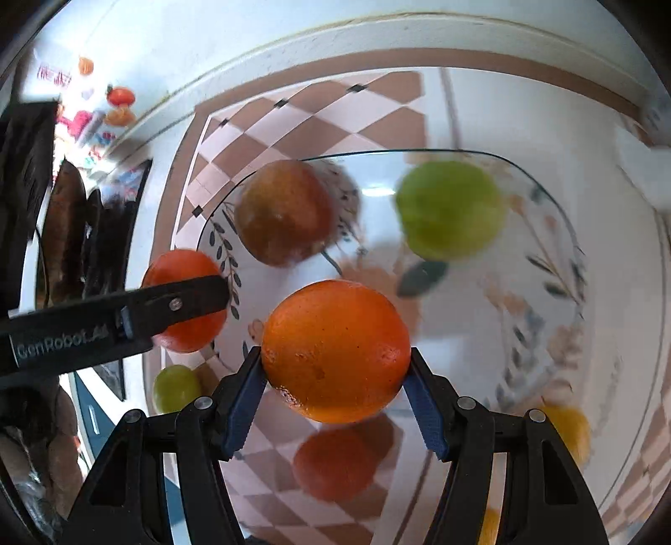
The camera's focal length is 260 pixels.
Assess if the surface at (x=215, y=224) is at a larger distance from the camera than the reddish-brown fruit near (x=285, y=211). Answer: Yes
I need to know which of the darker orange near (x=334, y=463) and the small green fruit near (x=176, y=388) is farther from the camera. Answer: The small green fruit
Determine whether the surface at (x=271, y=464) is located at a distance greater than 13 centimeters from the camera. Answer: Yes
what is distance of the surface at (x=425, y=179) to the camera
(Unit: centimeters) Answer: 11.1 centimeters
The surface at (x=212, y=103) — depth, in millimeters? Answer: 266 millimeters
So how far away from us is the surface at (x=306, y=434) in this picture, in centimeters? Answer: 18.0 centimeters
